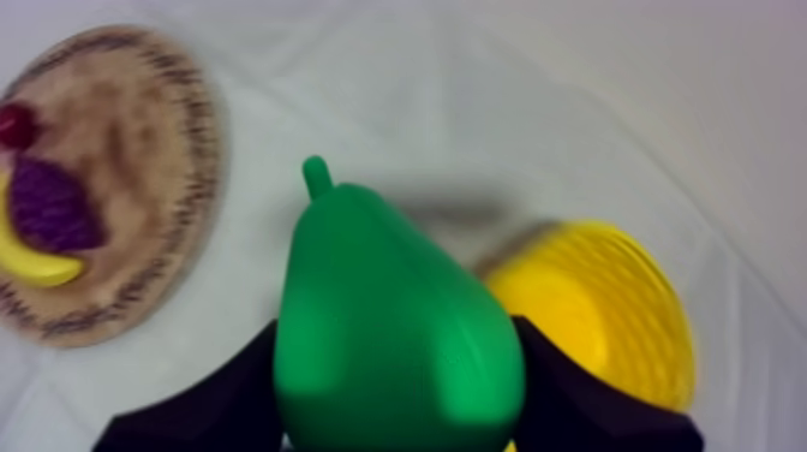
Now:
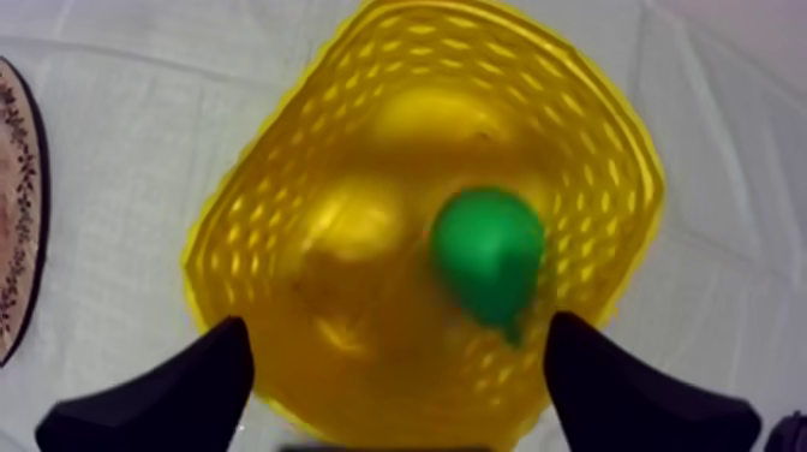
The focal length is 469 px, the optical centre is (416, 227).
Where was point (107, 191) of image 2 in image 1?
[273, 246]
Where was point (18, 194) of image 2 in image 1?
[178, 206]
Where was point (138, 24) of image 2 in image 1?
[342, 110]
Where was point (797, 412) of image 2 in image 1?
out of view
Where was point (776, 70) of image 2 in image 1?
[792, 308]
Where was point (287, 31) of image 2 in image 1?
[469, 179]
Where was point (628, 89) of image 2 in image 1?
[684, 303]
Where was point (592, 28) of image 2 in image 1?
[676, 250]
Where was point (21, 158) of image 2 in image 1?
[192, 175]
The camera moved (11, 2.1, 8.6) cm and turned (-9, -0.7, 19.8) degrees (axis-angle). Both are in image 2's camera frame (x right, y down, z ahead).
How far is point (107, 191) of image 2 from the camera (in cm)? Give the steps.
Match in image 1: (273, 246)
Lens distortion: too large to triangulate
Depth ≈ 27.6 cm
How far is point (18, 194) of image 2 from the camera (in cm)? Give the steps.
Match in image 1: (178, 206)
Lens distortion: too large to triangulate
Depth ≈ 25.9 cm
